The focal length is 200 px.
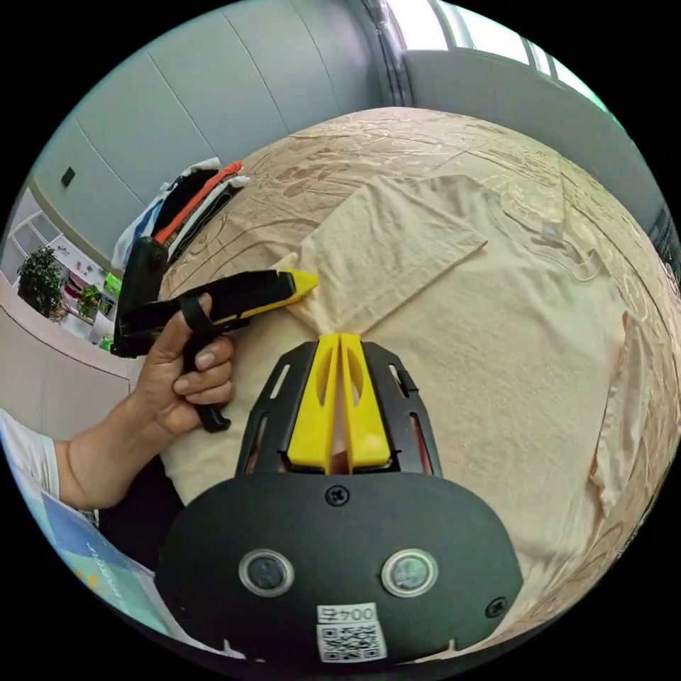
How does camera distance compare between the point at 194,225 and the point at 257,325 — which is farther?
the point at 194,225

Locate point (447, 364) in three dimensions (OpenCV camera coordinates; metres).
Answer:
(0.110, 0.018, 0.192)

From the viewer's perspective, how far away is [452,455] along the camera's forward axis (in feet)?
0.524

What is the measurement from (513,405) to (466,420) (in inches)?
2.30

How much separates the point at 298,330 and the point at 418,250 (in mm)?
200

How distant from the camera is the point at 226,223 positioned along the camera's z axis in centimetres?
44.8

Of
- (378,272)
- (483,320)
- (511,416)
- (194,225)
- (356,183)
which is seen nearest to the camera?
(511,416)

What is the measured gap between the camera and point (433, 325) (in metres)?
0.210

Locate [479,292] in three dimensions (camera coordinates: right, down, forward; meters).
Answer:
(0.172, -0.069, 0.209)

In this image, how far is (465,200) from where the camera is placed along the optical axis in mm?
268

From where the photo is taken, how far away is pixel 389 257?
254mm

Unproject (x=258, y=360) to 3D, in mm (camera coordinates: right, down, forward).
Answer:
(-112, 17, 250)

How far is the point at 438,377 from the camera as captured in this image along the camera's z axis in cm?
19.0

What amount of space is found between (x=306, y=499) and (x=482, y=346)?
0.728ft

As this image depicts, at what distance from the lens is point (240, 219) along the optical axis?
43.1 cm

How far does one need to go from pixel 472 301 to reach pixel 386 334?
0.386 feet

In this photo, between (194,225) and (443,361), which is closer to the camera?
(443,361)

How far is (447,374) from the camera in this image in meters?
0.189

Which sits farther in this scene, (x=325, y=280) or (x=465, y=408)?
(x=325, y=280)

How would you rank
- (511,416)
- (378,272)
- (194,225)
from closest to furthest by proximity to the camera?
(511,416) → (378,272) → (194,225)

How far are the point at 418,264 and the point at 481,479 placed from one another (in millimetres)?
263

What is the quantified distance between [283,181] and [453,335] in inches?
24.85

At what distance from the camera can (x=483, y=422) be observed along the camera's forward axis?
162mm
